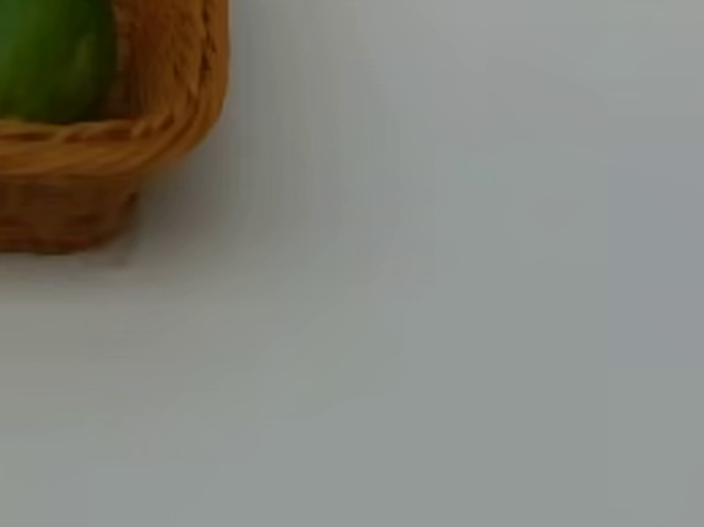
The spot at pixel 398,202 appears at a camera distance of 58.0cm.
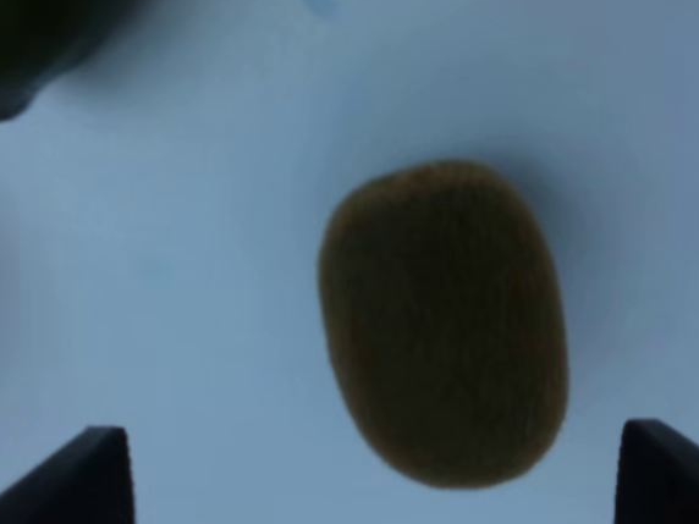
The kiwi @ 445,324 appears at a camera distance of 16.5cm.
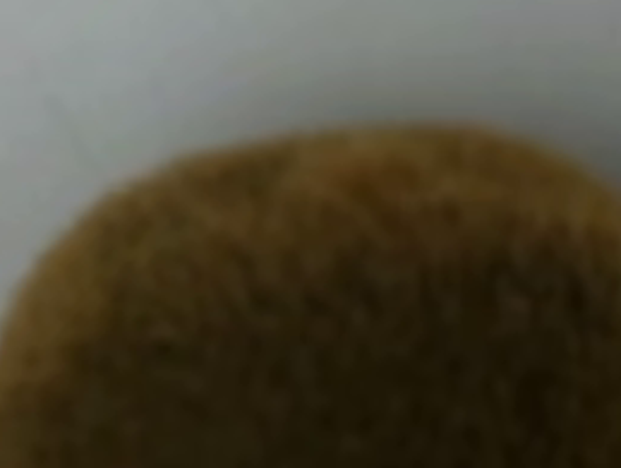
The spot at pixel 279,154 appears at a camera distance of 9.7cm.
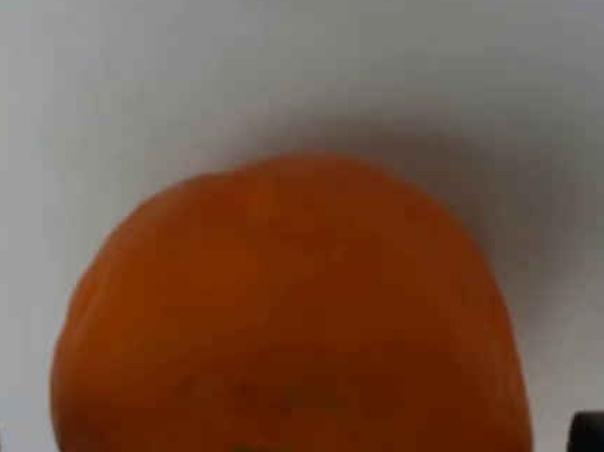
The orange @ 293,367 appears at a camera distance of 11.8cm.
